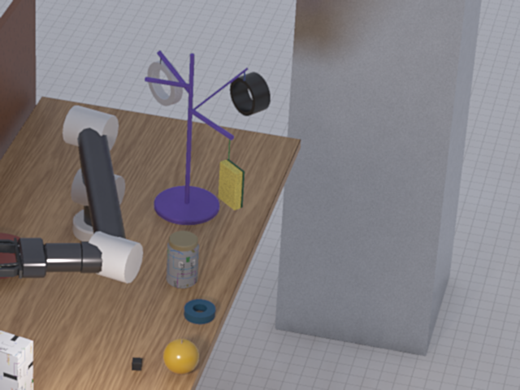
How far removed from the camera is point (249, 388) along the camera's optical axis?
6.102 meters

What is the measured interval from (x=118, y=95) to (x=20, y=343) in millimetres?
2823

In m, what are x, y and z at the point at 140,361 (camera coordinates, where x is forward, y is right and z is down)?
(4.837, -0.256, 0.360)

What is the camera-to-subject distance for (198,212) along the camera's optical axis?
5355 millimetres

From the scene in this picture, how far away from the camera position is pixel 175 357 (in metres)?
4.801

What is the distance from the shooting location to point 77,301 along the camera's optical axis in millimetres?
5049

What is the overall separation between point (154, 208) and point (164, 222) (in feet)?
0.172

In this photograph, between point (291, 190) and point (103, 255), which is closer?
point (103, 255)

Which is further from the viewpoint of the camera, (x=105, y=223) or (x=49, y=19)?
(x=49, y=19)

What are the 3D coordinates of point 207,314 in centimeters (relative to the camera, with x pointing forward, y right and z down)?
(500.1, -11.7, 26.5)

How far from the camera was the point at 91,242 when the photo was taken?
188.11 inches

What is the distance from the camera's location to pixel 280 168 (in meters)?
5.564

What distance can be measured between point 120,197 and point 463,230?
6.024 feet

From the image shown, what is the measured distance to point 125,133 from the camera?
566.8 cm

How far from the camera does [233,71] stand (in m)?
7.561

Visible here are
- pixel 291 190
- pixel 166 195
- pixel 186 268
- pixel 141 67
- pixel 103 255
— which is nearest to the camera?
pixel 103 255

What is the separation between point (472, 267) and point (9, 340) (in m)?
2.309

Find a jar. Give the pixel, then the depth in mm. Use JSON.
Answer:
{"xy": [182, 259], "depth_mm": 5061}
